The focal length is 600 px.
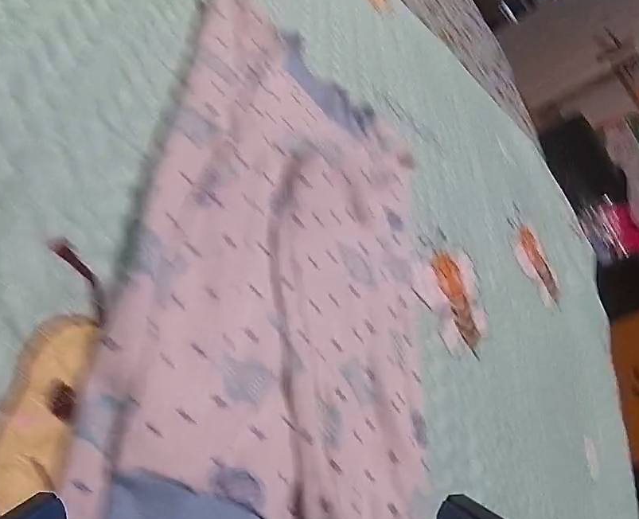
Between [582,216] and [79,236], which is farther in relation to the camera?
[582,216]

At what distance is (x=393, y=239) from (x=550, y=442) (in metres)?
0.288

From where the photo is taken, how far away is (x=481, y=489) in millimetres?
394

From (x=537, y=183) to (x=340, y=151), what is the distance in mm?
713

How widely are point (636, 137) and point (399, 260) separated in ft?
7.364

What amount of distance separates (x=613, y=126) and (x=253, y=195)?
2.445m

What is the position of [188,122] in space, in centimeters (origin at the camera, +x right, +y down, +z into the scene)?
(-6.7, -7.4, 30.4)

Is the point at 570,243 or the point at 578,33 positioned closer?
the point at 570,243

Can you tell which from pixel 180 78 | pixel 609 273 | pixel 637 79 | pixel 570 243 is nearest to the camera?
pixel 180 78

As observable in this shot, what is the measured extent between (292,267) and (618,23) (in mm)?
2977

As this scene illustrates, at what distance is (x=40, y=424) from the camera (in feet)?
0.588

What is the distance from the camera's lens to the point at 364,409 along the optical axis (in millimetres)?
311

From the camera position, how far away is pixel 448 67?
0.914 meters

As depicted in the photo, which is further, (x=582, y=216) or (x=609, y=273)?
(x=582, y=216)

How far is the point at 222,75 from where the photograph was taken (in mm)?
351

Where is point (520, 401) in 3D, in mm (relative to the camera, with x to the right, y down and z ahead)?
(190, 126, 522)

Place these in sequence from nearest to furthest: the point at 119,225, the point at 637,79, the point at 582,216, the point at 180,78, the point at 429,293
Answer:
the point at 119,225
the point at 180,78
the point at 429,293
the point at 582,216
the point at 637,79

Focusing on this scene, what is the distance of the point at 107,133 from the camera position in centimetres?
27.1

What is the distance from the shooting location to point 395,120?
1.926 feet

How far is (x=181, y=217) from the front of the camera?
0.265 meters

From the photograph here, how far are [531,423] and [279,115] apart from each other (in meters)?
0.363

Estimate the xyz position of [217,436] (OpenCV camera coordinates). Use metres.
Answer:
(-0.039, 0.069, 0.221)

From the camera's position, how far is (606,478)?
2.188ft
